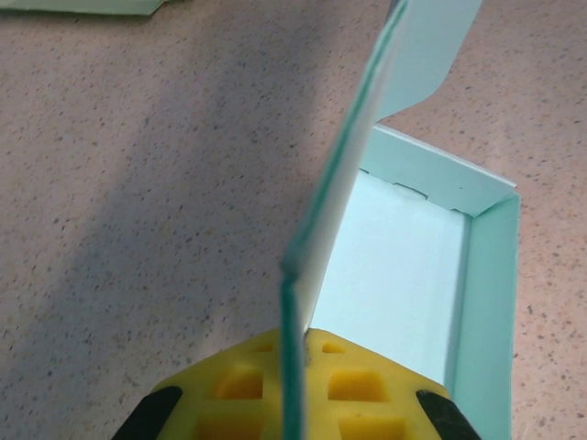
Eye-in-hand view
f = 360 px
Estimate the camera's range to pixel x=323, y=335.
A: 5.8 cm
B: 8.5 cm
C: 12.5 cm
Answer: B
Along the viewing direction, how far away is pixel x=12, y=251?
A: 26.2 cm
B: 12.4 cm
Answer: A
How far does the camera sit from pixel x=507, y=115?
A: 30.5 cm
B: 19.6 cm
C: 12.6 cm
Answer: A
